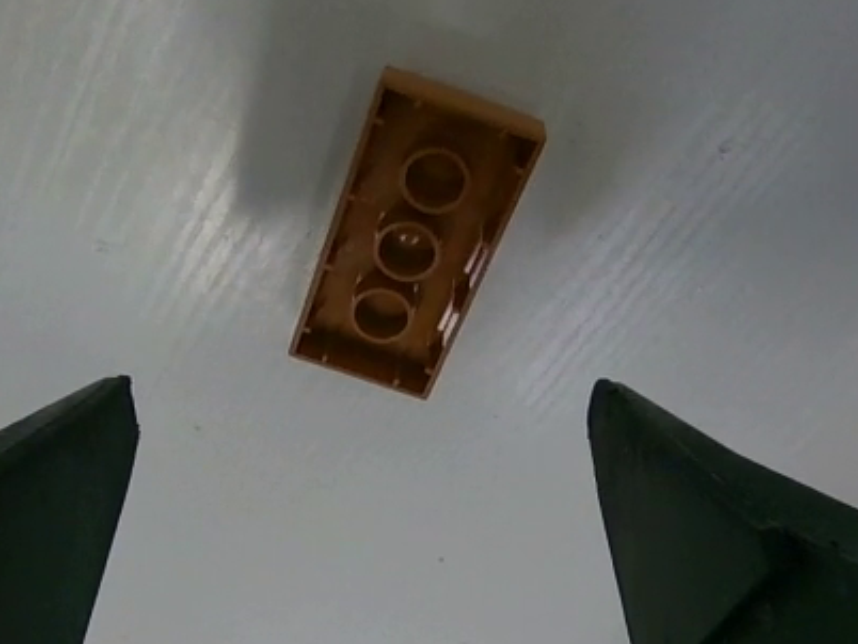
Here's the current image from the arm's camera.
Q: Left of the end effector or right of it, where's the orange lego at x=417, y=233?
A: right
